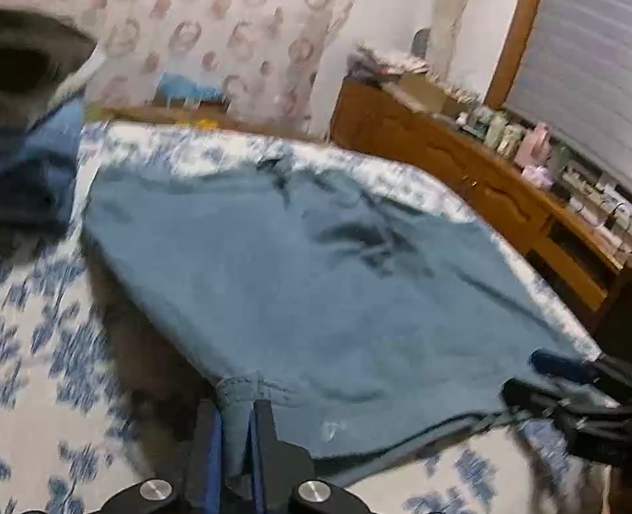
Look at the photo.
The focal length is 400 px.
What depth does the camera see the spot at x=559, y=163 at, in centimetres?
~160.3 centimetres
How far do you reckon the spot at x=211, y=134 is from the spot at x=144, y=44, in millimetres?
~1732 millimetres
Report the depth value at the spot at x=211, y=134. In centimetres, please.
~45.3 centimetres
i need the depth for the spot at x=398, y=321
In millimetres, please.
~270 millimetres
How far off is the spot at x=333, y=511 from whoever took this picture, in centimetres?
~6.7 centimetres
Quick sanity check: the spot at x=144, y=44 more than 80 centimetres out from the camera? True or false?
true
